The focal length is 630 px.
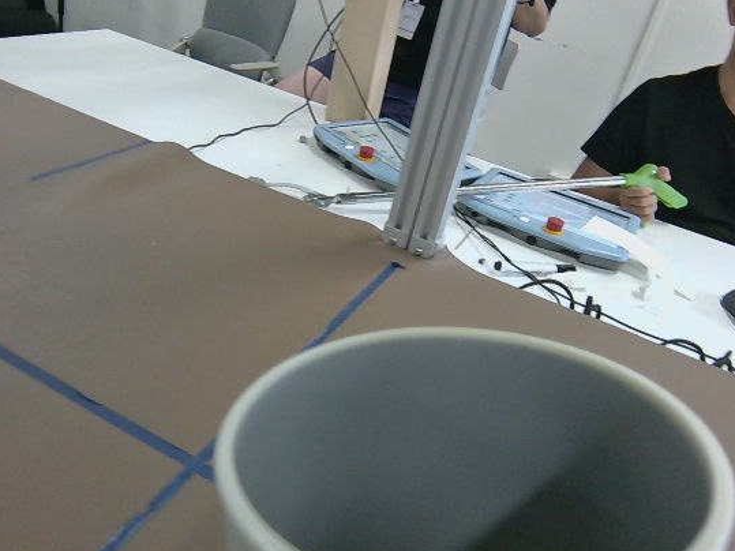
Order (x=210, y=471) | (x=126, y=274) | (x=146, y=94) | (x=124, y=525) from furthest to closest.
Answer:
(x=146, y=94) > (x=126, y=274) > (x=210, y=471) > (x=124, y=525)

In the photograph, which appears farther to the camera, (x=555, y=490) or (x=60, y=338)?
(x=60, y=338)

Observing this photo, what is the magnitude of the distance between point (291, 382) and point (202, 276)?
0.46 meters

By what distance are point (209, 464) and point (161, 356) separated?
0.12 meters

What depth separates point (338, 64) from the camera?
4.379 feet

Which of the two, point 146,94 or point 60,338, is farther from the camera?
point 146,94

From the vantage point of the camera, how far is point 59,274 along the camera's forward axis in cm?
56.7

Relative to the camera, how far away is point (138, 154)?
80.9 cm

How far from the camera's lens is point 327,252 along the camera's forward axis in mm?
691

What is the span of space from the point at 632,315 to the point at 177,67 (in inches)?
46.51

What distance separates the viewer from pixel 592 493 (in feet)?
0.59

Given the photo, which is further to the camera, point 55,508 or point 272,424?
point 55,508

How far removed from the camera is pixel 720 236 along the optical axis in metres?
1.36

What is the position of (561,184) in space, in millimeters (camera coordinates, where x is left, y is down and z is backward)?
(-357, -168, -1158)

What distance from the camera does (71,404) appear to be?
44.3 centimetres

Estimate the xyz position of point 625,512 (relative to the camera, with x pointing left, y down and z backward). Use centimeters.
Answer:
(-6.9, 6.4, -17.1)

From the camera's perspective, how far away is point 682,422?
15.7 cm

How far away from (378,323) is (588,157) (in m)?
1.09

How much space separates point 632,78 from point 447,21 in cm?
197.6

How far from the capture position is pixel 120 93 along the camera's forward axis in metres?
1.29

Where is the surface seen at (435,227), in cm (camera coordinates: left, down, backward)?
(-7.5, -5.4, -69.4)

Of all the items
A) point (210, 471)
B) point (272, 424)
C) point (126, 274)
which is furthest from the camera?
point (126, 274)

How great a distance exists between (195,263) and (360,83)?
2.740 feet
